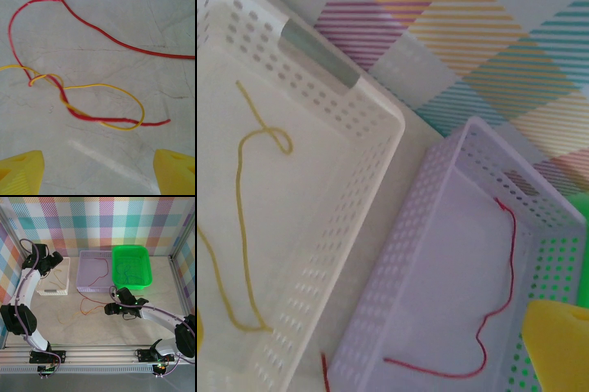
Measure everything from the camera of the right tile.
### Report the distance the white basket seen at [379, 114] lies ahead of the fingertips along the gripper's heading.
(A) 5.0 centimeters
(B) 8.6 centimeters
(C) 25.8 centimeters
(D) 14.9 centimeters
(C)

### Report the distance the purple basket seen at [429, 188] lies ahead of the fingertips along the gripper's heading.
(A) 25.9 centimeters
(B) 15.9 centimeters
(A)

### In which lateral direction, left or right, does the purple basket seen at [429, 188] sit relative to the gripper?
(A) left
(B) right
(B)

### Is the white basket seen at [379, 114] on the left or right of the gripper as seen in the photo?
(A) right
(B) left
(A)

